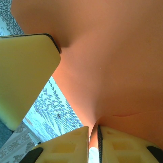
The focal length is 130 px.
**What translation, sideways and vertical only, points the jaws at the paper at x=125, y=57 in cm?**
right 1.2 cm / up 5.8 cm

